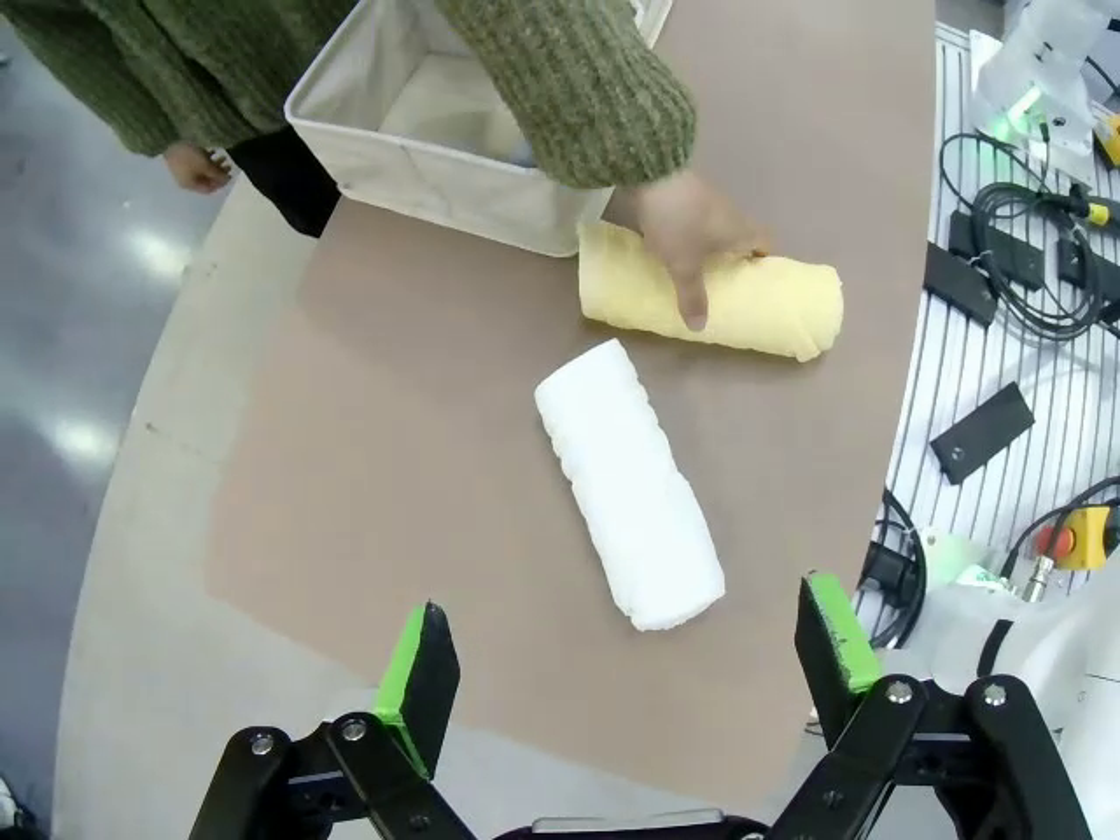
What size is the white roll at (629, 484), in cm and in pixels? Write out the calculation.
Real size ≈ 21.1 cm
Opposite edges: (578, 357), (684, 620)
Size in the image = sqrt((684 - 578)^2 + (620 - 357)^2) = 284 px
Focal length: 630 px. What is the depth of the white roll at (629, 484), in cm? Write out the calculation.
Depth = focal length * real size / size in the image = 630 * 21.1 / 284 = 46.8 cm
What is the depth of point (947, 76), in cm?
72.9
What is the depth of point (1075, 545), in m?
0.55
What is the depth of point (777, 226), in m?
0.56
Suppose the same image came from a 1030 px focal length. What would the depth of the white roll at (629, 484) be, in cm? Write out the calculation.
Depth = focal length * real size / size in the image = 1030 * 21.1 / 284 = 76.5 cm
